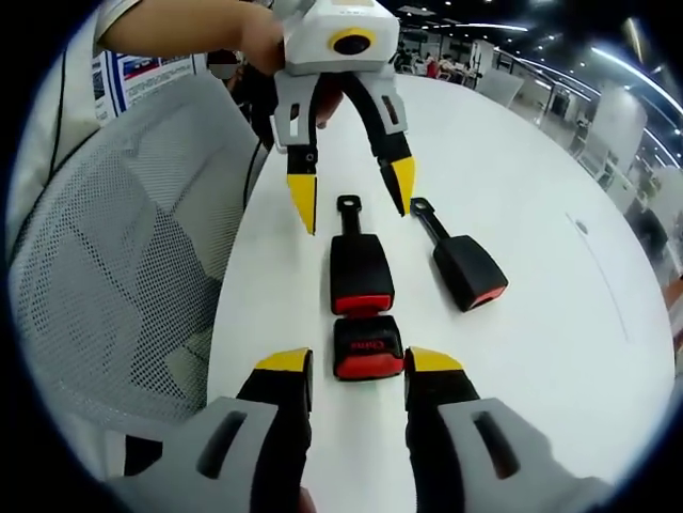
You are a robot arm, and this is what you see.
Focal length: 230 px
Q: Give the depth of pixel <316, 248> relative to the camera. Reply in plain English.
A: 235 millimeters, roughly.
Q: Would you say pixel <204, 261> or pixel <291, 202> is farther from the camera? Reply in plain English.
A: Pixel <291, 202>, I'd say.
Q: Checking: how far is pixel <204, 261> from pixel <336, 65>? Reply in plain English.
A: Looks like 222 millimeters.
